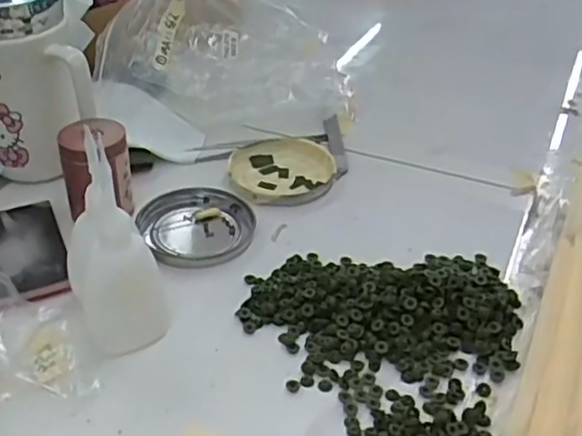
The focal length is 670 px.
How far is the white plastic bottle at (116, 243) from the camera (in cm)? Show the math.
Opposite edges: (84, 123), (166, 333)
True size ≈ 11.8 cm
Size in the image = √((166 - 84)² + (333 - 123)²) = 225 px
Distance = focal length × true size / size in the image = 670 × 11.8 / 225 = 35.1 cm
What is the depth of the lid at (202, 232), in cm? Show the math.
Opposite edges: (135, 224), (256, 224)
True size ≈ 8.2 cm
Size in the image = 256 - 135 = 121 px
Distance = focal length × true size / size in the image = 670 × 8.2 / 121 = 45.4 cm
